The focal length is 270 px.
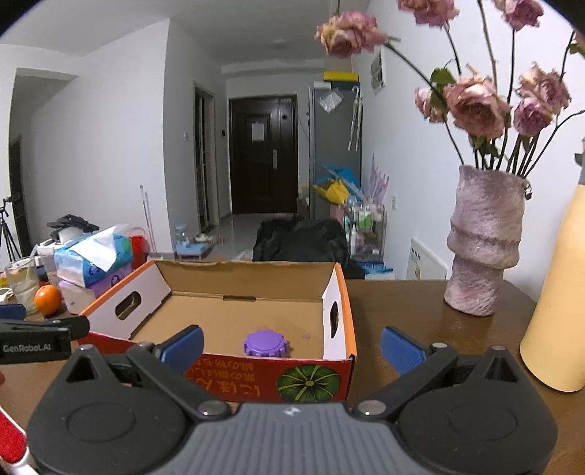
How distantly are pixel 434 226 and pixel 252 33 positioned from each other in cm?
328.3

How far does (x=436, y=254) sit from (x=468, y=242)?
2.612ft

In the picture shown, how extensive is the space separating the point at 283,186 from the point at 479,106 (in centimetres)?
449.1

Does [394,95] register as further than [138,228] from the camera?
No

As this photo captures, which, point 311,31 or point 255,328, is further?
point 311,31

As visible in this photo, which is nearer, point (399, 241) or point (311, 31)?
point (399, 241)

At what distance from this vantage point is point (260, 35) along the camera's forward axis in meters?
2.569

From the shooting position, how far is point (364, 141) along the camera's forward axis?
245.4cm

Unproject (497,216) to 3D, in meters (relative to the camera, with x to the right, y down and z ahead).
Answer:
(0.293, -0.068, 0.308)

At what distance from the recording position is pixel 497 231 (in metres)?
0.312

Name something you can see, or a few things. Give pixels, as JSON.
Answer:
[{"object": "tall yellow bottle", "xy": [559, 300]}]

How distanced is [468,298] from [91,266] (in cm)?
61.8

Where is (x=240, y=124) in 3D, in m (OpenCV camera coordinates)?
(-0.908, -2.356, 4.121)

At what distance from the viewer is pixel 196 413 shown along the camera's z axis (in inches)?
2.08

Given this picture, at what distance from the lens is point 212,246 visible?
9.907ft

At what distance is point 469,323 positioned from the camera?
0.362 metres

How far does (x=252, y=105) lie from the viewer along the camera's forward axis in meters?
3.983

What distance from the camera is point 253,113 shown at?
13.249ft
